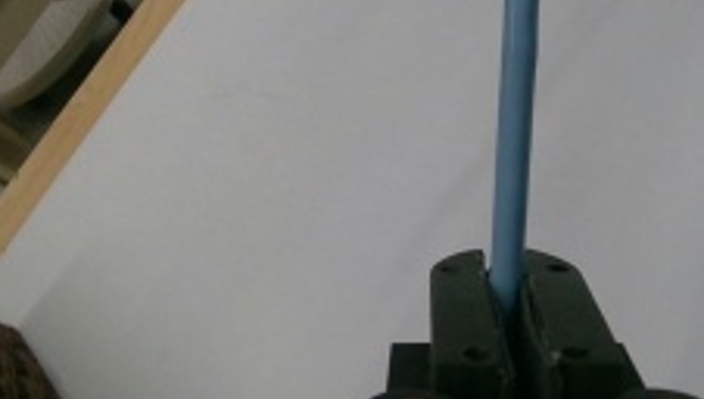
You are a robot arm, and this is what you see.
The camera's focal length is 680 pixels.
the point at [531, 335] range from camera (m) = 0.084
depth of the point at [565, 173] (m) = 0.232
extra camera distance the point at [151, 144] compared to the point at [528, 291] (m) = 0.298
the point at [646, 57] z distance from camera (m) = 0.234
